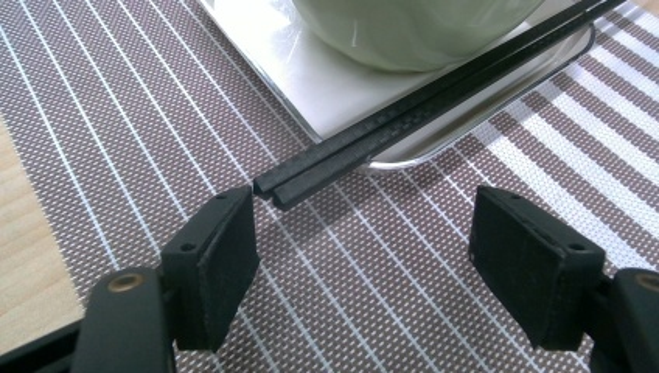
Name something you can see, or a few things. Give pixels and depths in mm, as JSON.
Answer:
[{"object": "white plate", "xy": [311, 86], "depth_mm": 148}, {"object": "green bowl", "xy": [412, 30], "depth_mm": 108}]

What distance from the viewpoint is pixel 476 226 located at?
94 mm

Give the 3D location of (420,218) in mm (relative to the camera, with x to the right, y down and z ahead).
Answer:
(33, 12, 123)

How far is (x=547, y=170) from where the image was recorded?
13.7 cm

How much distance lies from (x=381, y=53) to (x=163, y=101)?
0.091 metres

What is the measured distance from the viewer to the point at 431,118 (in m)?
0.114

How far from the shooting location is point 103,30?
6.18 inches

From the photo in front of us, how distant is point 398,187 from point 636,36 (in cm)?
17.0

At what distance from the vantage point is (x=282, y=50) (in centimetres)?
15.6

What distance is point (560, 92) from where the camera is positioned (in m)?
0.158

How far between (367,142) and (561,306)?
6.2 cm

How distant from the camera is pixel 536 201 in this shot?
130 millimetres

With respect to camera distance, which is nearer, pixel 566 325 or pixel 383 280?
pixel 566 325

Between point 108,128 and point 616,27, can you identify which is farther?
point 616,27

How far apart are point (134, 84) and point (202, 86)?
29 mm

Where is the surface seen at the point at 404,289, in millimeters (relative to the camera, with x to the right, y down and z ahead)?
(25, 34, 111)

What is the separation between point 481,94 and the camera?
152mm

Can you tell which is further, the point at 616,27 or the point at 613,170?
the point at 616,27
